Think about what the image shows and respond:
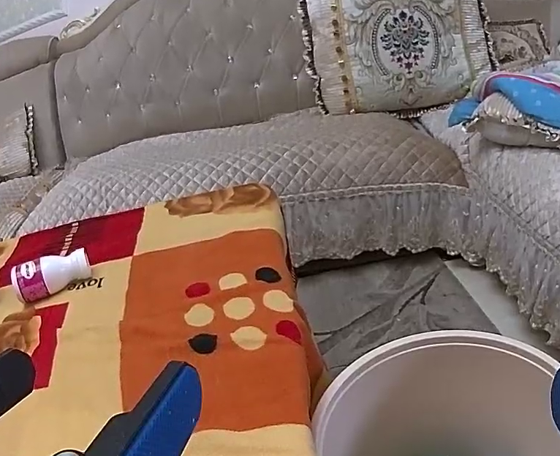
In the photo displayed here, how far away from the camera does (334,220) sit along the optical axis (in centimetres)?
126.4

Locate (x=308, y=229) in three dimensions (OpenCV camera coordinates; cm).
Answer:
(7.9, 0.4, 127.1)

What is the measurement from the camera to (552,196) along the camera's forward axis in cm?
81.1

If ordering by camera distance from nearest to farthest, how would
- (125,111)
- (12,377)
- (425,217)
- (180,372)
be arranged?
1. (180,372)
2. (12,377)
3. (425,217)
4. (125,111)

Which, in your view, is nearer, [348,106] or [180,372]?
[180,372]

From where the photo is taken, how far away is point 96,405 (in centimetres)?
35.0

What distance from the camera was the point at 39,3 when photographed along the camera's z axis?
1750mm

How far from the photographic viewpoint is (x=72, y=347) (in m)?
0.431

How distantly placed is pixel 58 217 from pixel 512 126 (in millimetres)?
1309

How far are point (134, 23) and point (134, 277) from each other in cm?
148.0

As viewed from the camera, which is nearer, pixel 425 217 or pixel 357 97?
pixel 425 217

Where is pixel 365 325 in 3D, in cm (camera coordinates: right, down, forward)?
(21.7, 25.3, 113.6)

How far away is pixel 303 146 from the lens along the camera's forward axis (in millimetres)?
1283

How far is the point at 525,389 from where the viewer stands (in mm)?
401

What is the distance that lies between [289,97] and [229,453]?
5.169 feet

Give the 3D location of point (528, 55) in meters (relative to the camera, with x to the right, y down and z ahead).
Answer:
(0.996, -0.735, 1.571)

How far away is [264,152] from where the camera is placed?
1.290m

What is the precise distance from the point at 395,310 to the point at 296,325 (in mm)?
812

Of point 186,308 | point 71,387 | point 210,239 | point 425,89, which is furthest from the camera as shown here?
point 425,89

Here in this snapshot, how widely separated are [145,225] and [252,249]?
224mm

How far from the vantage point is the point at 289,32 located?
5.234ft

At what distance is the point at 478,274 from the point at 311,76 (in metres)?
0.915

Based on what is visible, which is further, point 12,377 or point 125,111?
point 125,111
